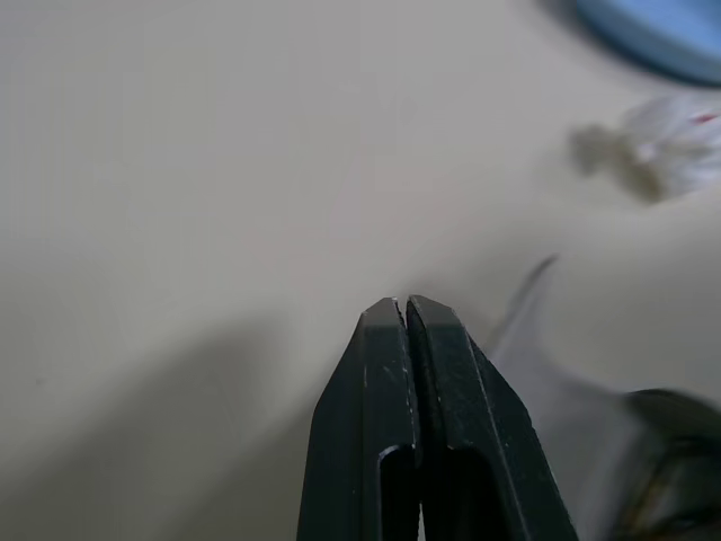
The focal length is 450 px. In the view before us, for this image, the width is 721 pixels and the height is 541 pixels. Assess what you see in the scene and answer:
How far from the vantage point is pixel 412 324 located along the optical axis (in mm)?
82

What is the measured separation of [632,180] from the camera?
228 millimetres

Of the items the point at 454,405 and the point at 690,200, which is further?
the point at 690,200

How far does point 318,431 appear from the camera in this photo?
0.062 metres

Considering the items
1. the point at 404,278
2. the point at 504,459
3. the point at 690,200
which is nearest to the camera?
the point at 504,459

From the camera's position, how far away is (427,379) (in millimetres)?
67

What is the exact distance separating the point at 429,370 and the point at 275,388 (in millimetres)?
73

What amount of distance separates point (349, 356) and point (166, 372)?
0.243ft

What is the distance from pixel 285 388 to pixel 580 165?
187mm

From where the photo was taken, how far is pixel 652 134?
215 mm

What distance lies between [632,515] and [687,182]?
17.0 centimetres

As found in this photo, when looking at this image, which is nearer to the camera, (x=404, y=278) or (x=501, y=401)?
(x=501, y=401)

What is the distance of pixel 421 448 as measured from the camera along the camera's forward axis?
0.060 metres

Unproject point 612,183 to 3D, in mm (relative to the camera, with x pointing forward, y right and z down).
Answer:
(224, 127, -45)

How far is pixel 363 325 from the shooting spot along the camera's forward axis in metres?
0.080

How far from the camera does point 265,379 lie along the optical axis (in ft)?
0.426

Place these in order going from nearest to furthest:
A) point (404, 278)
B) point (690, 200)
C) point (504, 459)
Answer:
point (504, 459) < point (404, 278) < point (690, 200)

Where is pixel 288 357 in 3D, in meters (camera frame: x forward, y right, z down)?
(0.135, -0.022, 0.026)

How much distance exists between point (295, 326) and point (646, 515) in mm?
114

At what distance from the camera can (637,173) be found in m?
0.233

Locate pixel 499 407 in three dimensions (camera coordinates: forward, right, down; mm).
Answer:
(64, 20, 20)

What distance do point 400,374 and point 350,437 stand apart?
0.49 inches
